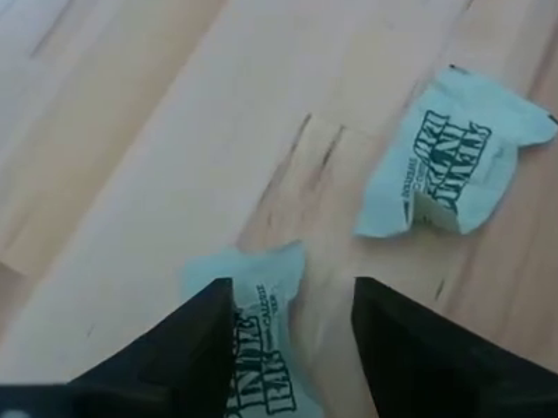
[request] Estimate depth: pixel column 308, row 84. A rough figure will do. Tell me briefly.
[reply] Somewhere near 5 inches.
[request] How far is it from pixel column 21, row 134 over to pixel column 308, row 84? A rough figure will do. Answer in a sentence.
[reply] It's about 3 inches.
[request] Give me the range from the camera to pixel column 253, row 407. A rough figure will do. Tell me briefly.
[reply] Maybe 4 inches.
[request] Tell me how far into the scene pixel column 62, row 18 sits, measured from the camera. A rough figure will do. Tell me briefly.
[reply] Around 5 inches.
